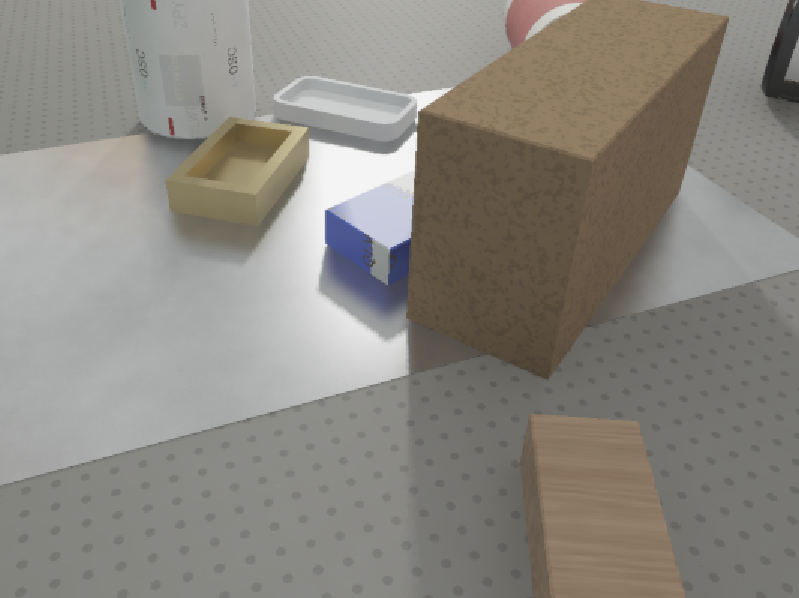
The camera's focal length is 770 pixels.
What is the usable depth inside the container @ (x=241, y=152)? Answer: 12 mm
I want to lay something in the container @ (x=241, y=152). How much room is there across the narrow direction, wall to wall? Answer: 36 mm
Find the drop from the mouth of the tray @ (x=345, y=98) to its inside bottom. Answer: 8 mm
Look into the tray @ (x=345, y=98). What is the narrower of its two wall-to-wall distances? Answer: 41 mm
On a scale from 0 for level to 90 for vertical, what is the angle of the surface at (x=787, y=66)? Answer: 79 deg
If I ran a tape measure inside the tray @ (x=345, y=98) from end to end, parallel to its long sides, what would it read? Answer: 81 mm
